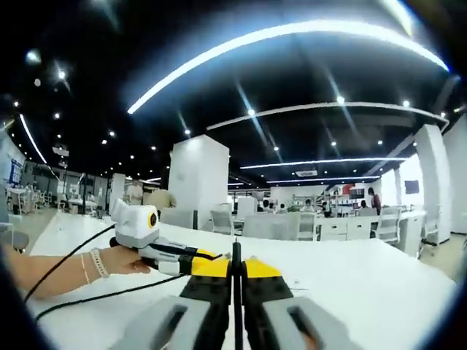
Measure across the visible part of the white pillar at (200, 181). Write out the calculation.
Actual size ~ 143.3 cm
Endpoints: (169, 180), (227, 183)
Size in pixels = sqrt((227 - 169)**2 + (183 - 180)**2) = 58 px
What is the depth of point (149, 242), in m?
0.22
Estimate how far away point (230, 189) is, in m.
5.84
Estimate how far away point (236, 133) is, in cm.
388.0
